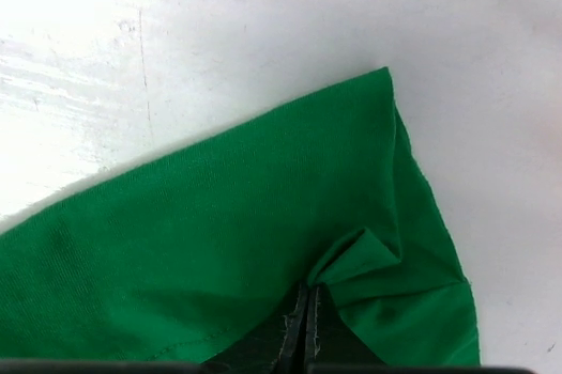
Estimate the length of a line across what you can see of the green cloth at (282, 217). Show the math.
Physical size: about 13.8 cm
Opposite edges: (32, 217), (440, 217)
Size in the image = 440 - 32 = 408 px
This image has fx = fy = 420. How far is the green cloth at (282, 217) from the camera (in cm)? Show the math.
Depth = focal length * physical size / size in the image = 420 * 13.8 / 408 = 14.2 cm
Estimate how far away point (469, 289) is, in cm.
18.4
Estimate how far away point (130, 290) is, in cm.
14.6
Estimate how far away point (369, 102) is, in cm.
13.5
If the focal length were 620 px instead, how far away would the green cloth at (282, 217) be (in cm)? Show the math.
Depth = focal length * physical size / size in the image = 620 * 13.8 / 408 = 21.0 cm
